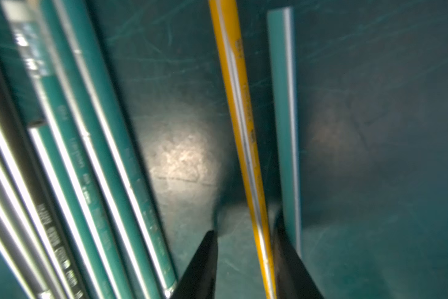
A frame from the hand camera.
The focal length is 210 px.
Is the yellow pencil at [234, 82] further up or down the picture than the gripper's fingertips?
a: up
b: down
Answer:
a
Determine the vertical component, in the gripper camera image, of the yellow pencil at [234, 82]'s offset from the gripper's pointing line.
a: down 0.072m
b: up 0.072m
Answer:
b
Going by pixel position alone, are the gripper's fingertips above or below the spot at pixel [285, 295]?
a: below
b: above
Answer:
b
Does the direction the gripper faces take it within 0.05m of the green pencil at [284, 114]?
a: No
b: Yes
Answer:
a
